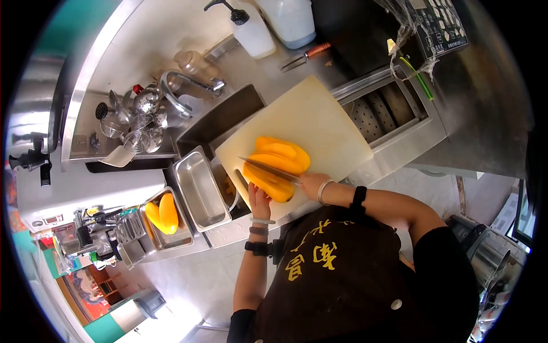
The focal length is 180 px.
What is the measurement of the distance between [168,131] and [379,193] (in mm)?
748

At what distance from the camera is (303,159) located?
453 mm

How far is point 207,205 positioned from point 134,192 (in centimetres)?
74.2

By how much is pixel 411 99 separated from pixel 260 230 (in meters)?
0.659

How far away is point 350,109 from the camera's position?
25.49 inches

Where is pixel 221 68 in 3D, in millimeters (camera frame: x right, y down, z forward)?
(-197, -398, 574)

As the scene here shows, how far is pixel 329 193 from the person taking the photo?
0.377 m

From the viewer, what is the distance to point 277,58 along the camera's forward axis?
0.511m

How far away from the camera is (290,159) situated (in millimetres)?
456

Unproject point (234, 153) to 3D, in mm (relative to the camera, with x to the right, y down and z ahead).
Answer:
(-119, -57, 540)

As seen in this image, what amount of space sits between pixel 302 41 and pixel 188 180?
0.624 metres

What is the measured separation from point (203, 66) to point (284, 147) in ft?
1.644

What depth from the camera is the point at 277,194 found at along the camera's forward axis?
44.0 centimetres

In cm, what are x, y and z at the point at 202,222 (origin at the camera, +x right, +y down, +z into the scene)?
(-25.1, 17.9, 57.3)

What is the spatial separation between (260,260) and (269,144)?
30.5 cm

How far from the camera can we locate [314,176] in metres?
0.414

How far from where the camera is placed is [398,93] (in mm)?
481

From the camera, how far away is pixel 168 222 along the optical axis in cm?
61.8
